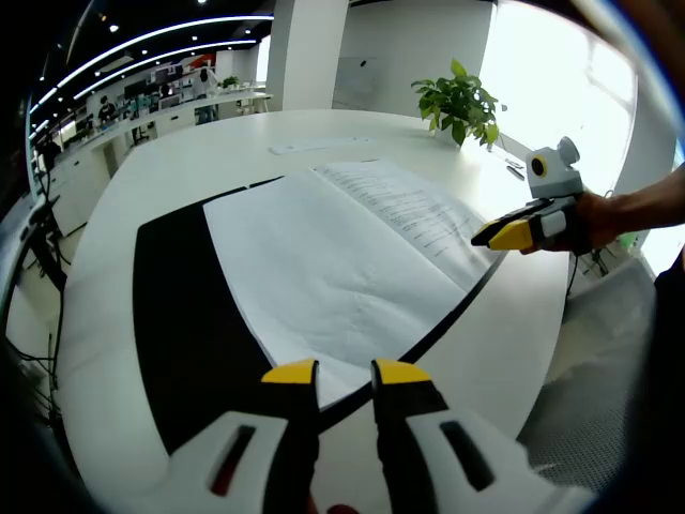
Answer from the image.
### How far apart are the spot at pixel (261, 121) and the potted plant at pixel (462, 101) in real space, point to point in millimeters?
762

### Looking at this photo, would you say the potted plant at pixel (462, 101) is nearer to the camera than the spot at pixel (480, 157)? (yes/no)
yes

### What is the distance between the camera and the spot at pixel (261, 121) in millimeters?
677

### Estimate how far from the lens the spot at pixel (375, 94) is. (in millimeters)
2505

